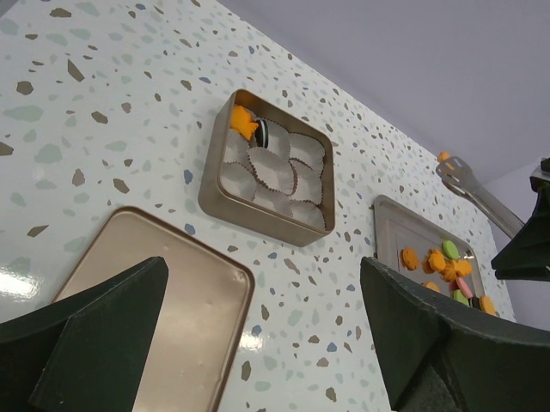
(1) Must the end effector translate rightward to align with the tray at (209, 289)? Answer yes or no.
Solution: No
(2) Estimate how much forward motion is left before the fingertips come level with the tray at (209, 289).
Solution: 0.108 m
